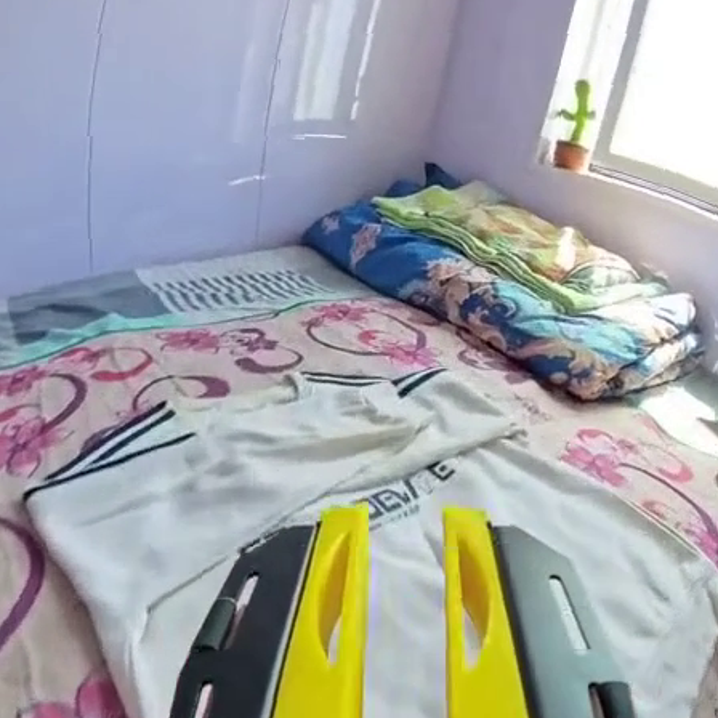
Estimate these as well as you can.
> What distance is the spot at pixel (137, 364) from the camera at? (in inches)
approx. 29.2in
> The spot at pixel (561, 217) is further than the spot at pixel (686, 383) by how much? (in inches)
approx. 17.7in
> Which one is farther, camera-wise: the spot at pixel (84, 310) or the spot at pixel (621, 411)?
the spot at pixel (84, 310)
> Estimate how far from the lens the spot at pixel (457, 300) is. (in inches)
approx. 43.3in
